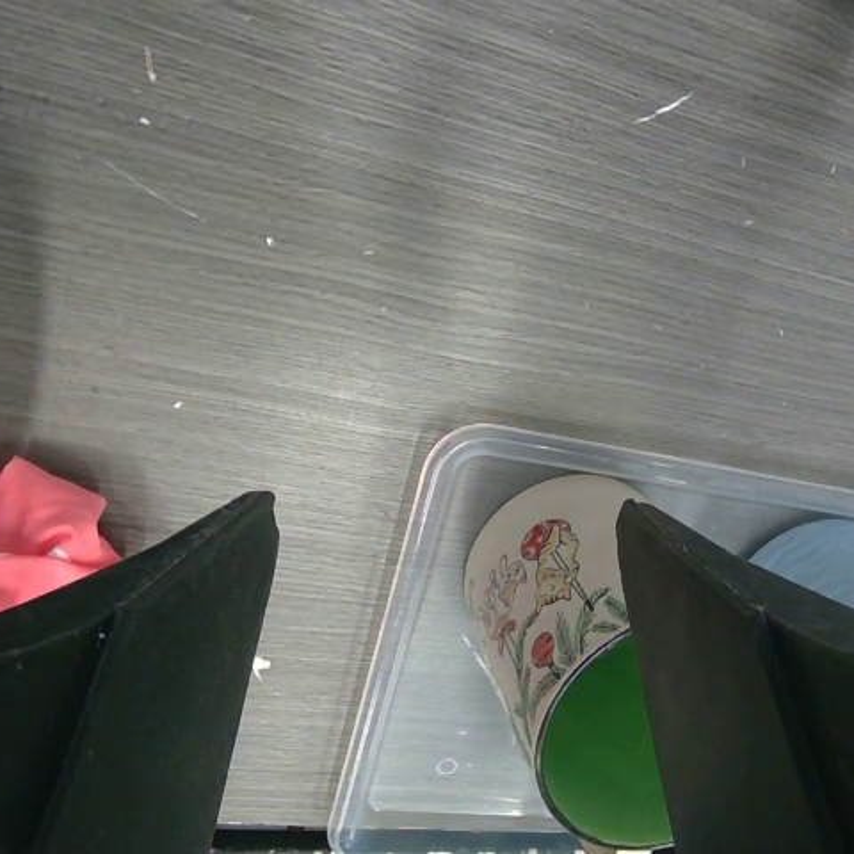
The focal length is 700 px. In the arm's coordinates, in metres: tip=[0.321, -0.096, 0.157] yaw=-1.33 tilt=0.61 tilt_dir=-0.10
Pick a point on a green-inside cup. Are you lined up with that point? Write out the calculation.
Green-inside cup: at (572, 712)
Spot straight below the gripper: (371, 365)
Offset right in the picture ≈ 0.049 m
Offset up in the picture ≈ -0.092 m
Picture right, in the arm's axes = (cos(yaw), sin(yaw)) = (cos(-1.33), sin(-1.33)) = (0.238, -0.971)
Picture up, in the arm's axes = (-sin(yaw), cos(yaw)) = (0.971, 0.238)
Move = offset right * picture right + offset up * picture up = 0.049 * (0.238, -0.971) + (-0.092) * (0.971, 0.238) = (-0.078, -0.069) m
Target = tip + move = (0.321, -0.096) + (-0.078, -0.069) = (0.243, -0.165) m
Length of the move = sqrt((-0.078)^2 + (-0.069)^2) = 0.104 m
Lined up (within 0.02 m)? 0.104 >= 0.02, so no
